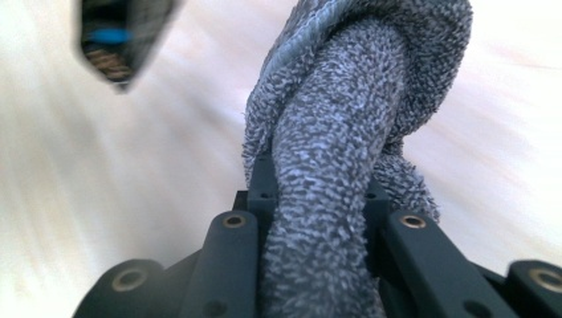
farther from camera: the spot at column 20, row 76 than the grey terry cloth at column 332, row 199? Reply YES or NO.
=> YES
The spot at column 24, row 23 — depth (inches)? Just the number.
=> 12.4
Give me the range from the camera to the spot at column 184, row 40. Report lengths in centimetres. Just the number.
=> 25.9
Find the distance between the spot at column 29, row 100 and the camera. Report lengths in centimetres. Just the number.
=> 24.6
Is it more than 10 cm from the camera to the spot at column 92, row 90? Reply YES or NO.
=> YES
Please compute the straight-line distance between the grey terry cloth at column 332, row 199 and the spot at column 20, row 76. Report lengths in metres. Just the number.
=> 0.333
